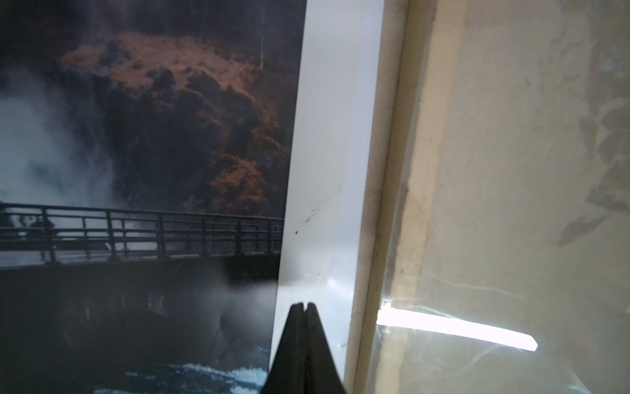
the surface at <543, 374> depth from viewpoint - 0.154 m
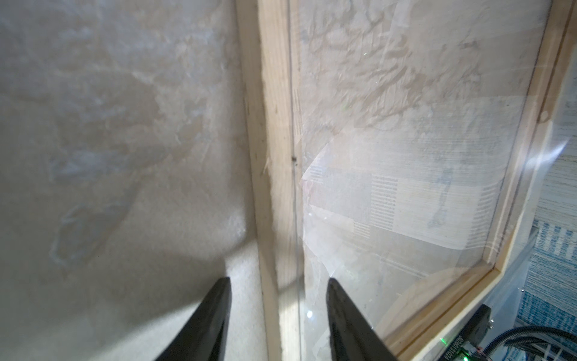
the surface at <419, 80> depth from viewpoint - 0.130 m
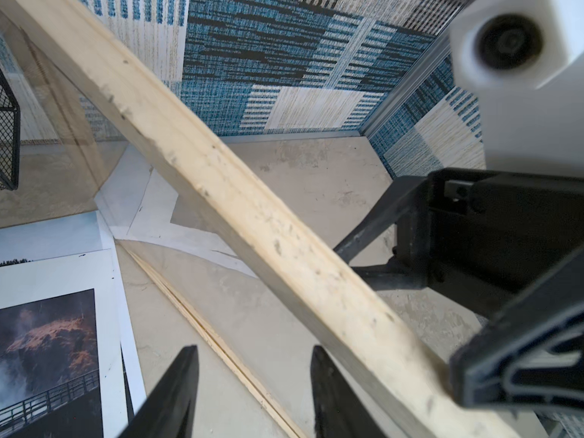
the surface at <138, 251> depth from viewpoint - 0.358 m
